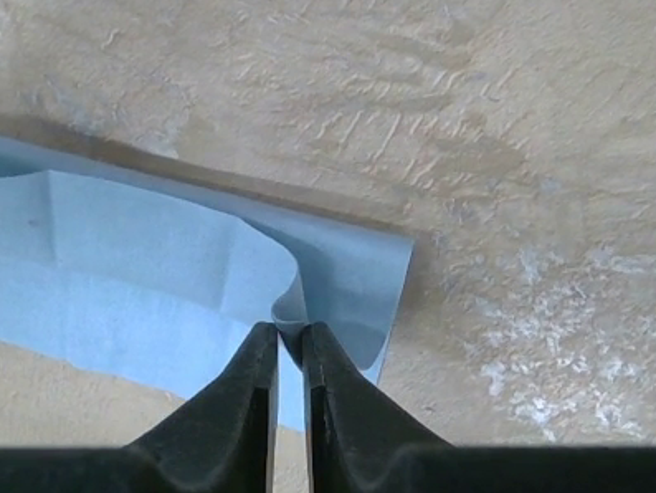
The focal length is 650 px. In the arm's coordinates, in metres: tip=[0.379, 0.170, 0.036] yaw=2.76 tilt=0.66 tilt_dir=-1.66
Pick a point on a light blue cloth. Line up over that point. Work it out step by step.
Light blue cloth: pixel (136, 275)
Going straight down, the gripper lands at: (297, 324)
Offset right in the image ≈ -0.045 m
Offset up in the image ≈ 0.008 m
Image right, in the arm's axes = (cos(yaw), sin(yaw)) = (cos(2.76), sin(2.76)) = (-0.928, 0.372)
Image up, in the arm's axes = (-sin(yaw), cos(yaw)) = (-0.372, -0.928)
Move = offset right * image right + offset up * image up = -0.045 * (-0.928, 0.372) + 0.008 * (-0.372, -0.928) = (0.039, -0.024) m
New position = tip + move = (0.379, 0.170) + (0.039, -0.024) = (0.418, 0.146) m
Distance to move = sqrt(0.039^2 + (-0.024)^2) = 0.046 m
Lined up to begin with (within 0.02 m)? 0.046 >= 0.02, so no
